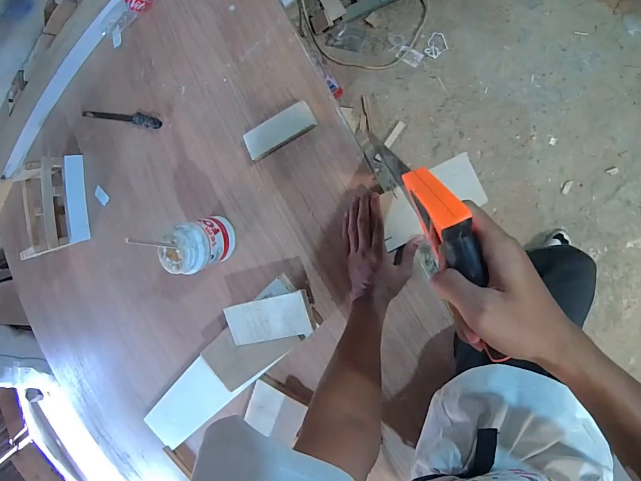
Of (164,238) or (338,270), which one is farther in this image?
(338,270)

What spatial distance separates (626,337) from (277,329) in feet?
4.614

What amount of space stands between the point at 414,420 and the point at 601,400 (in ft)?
1.524

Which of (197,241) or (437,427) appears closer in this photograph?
(437,427)

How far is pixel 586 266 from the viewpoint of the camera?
620mm

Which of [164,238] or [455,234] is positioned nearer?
[455,234]

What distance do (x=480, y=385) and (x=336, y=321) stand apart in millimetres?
276

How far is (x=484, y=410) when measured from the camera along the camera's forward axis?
0.397 meters

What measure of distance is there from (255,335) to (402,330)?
248 mm

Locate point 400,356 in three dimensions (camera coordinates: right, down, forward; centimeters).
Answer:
(12.9, 19.2, 60.1)

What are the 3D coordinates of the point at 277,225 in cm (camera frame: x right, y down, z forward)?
(-7.3, -2.6, 64.1)

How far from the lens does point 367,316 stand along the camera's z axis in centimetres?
52.4

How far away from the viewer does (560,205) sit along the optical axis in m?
1.141

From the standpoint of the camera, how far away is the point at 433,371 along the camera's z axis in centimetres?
60.9

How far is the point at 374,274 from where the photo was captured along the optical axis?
556 mm

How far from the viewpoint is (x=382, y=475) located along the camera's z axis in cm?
64.5

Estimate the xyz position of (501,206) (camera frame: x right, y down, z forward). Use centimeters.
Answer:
(62.3, -12.8, 122.0)

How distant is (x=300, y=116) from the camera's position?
58.1 centimetres

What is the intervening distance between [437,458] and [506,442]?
8.8 cm

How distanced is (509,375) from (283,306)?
1.153 ft

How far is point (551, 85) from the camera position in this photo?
3.532 ft

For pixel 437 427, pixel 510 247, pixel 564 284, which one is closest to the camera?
pixel 510 247

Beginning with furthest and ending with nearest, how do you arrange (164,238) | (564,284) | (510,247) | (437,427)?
1. (564,284)
2. (164,238)
3. (437,427)
4. (510,247)
